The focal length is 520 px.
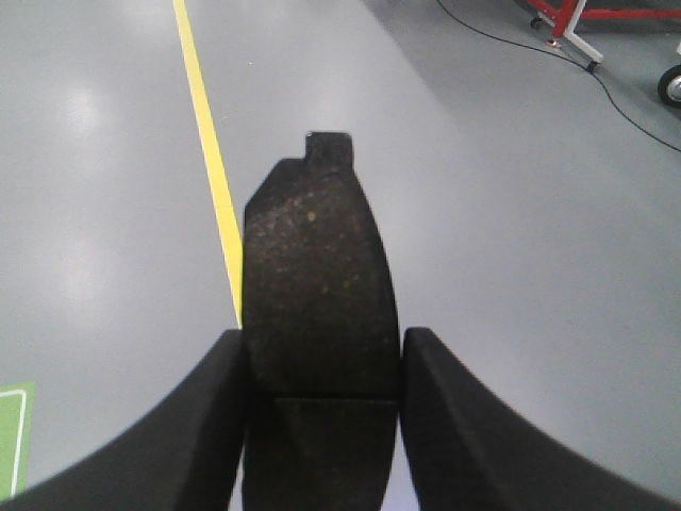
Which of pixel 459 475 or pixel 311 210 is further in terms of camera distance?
pixel 311 210

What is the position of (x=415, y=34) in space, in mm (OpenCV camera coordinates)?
(473, -1041, 2753)

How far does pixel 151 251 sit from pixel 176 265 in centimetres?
8.8

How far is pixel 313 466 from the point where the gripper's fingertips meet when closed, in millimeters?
25

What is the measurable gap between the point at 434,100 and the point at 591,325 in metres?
1.188

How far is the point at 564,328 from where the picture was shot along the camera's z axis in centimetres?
145.2

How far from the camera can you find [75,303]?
132.4 centimetres

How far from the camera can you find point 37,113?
1890mm

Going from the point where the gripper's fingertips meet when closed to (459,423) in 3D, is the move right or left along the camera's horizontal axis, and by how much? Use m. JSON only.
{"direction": "right", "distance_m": 0.020}

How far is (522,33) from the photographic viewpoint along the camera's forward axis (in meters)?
2.900

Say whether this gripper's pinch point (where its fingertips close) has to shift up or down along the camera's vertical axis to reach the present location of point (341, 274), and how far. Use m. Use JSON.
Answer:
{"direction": "up", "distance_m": 0.021}

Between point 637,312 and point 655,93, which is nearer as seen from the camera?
point 637,312

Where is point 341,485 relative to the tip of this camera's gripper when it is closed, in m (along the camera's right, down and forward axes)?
(0.004, 0.034, 0.015)

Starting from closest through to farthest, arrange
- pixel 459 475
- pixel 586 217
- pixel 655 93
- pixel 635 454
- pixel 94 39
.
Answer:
pixel 459 475 → pixel 635 454 → pixel 586 217 → pixel 94 39 → pixel 655 93

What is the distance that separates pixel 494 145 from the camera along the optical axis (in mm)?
2071

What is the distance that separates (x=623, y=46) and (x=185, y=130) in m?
2.452

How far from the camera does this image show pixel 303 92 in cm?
219.0

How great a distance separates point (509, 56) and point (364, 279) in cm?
286.2

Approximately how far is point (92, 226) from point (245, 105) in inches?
31.85

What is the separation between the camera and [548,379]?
1328 mm

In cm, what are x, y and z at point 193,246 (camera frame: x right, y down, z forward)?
(-37.5, 3.7, 149.6)

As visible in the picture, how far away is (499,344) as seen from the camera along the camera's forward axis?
1.390m

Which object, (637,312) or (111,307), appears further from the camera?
(637,312)

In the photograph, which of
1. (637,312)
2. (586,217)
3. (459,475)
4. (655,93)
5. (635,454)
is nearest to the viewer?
(459,475)

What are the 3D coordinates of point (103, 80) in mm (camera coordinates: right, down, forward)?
(-871, -604, 2084)

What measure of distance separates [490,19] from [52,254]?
8.606 ft

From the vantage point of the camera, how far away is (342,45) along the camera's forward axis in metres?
2.553
